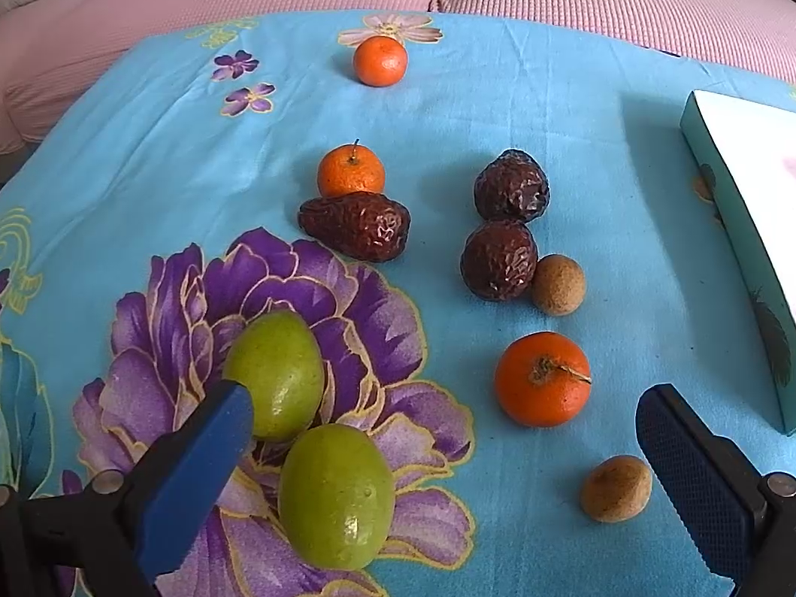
breadth of the orange at (543, 375): 33 mm
sensor-to-orange at (543, 375) distance: 147 mm
estimated depth of the green fruit at (334, 483): 119 mm
